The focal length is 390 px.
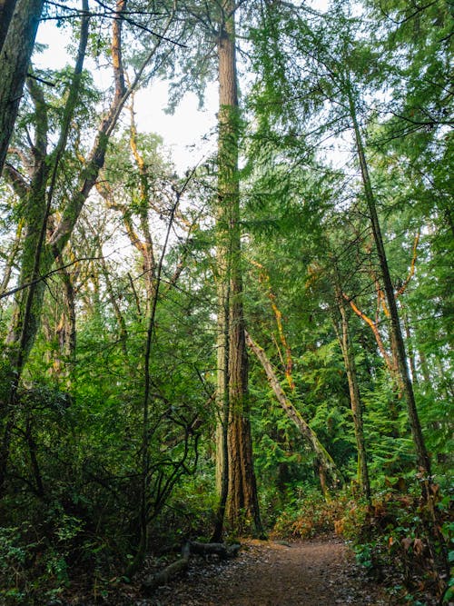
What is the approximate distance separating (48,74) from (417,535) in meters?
6.49

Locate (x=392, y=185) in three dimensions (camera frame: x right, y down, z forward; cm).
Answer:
(221, -156, 518)

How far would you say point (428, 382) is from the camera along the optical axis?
6.29m

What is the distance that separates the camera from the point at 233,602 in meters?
4.02

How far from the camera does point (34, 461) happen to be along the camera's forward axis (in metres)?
3.39

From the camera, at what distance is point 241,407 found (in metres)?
5.20

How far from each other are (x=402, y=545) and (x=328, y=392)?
1124 cm

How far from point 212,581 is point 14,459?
2.80 meters

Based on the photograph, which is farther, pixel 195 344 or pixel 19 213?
pixel 195 344

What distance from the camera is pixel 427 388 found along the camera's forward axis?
6.27 m

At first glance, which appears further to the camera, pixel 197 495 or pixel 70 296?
pixel 70 296

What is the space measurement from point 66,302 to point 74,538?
241 inches

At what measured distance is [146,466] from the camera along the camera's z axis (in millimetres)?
3721

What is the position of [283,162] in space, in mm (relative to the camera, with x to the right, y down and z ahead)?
(835, -2072, 5719)

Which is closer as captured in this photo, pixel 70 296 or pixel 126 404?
pixel 126 404

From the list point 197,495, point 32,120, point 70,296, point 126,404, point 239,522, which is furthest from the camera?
point 70,296

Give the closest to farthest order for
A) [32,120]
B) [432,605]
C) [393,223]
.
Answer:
1. [432,605]
2. [32,120]
3. [393,223]

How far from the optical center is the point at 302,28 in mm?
5195

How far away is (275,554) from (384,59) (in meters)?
7.63

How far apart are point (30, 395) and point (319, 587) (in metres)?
3.98

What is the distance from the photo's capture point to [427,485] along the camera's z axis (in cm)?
346

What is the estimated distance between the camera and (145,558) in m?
4.51

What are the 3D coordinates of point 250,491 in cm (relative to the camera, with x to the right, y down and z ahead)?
(43, 347, 713)
